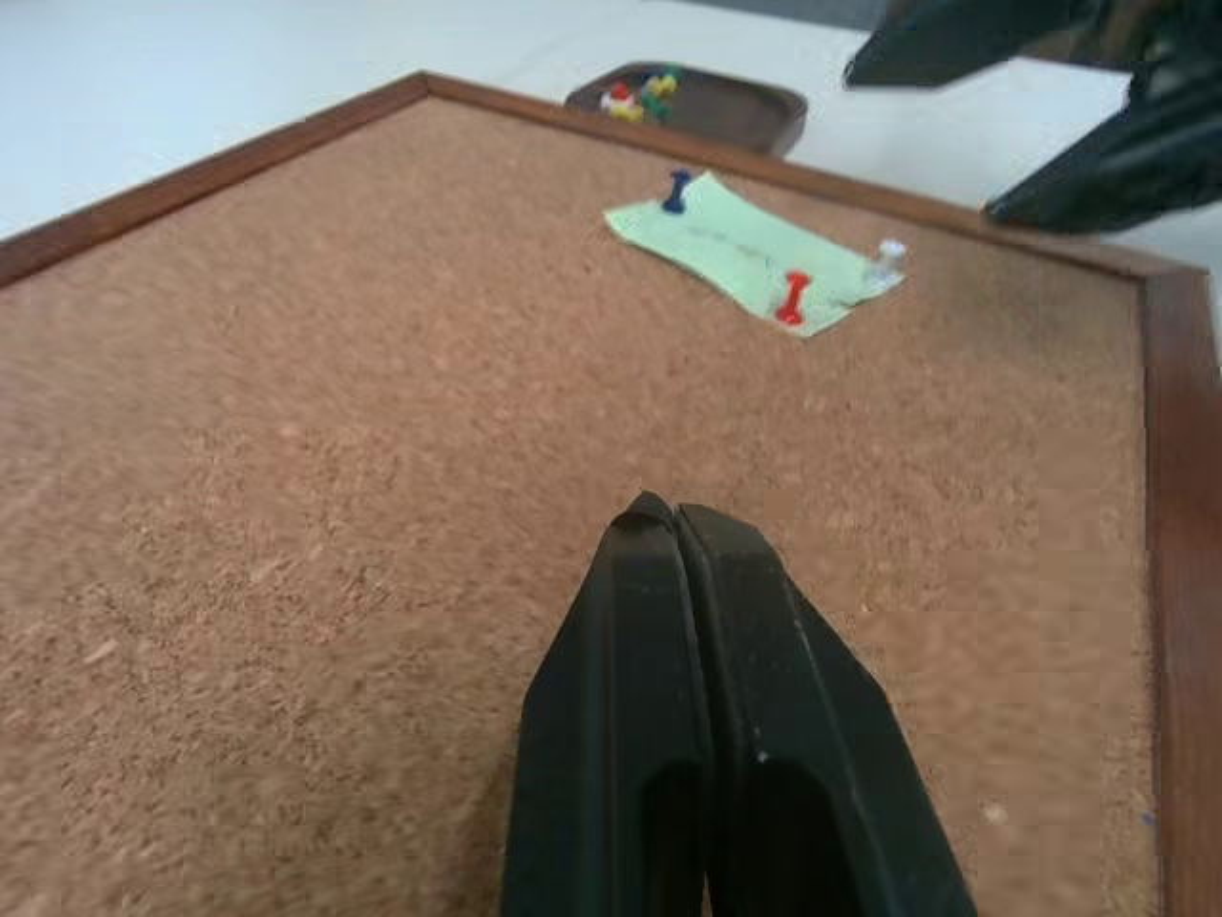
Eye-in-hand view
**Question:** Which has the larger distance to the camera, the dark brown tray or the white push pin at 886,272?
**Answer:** the dark brown tray

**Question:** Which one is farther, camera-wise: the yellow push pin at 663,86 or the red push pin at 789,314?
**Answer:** the yellow push pin

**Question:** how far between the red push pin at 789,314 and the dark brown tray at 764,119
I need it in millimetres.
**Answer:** approximately 156 mm

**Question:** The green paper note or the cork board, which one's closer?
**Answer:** the cork board

